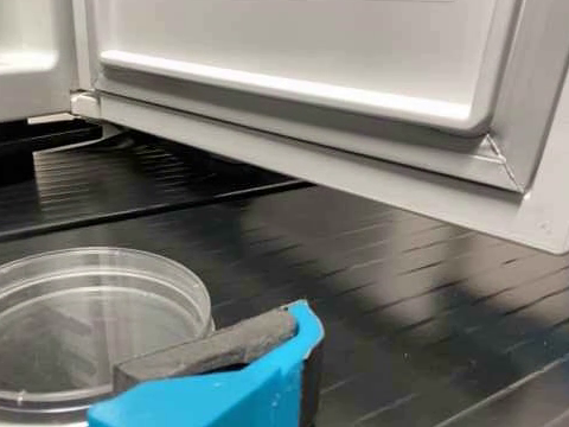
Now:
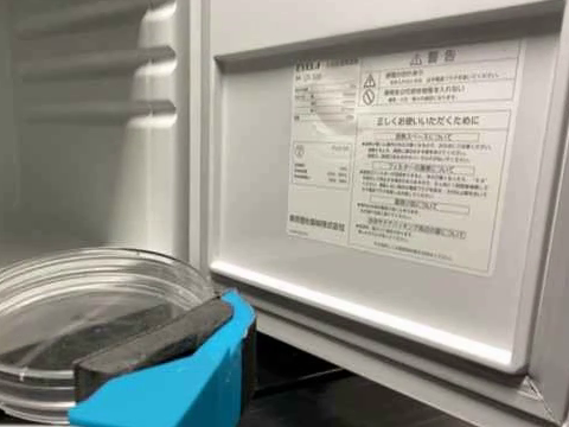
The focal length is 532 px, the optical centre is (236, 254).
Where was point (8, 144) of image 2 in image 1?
out of view
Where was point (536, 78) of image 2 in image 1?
out of view
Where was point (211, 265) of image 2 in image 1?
[102, 54]
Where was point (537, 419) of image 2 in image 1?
[494, 189]
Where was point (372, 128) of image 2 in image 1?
out of view
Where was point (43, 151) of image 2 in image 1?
out of view
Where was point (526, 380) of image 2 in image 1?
[487, 139]
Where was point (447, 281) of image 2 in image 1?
[395, 17]
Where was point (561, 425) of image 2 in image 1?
[524, 193]
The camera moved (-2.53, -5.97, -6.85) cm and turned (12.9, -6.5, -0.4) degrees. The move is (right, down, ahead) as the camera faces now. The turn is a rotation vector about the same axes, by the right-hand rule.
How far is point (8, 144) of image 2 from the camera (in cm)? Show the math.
In image 1: out of view, so can't triangulate
Estimated depth ≈ 63.7 cm
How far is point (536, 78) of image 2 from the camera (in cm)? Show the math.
In image 1: out of view, so can't triangulate
Estimated depth ≈ 24.2 cm
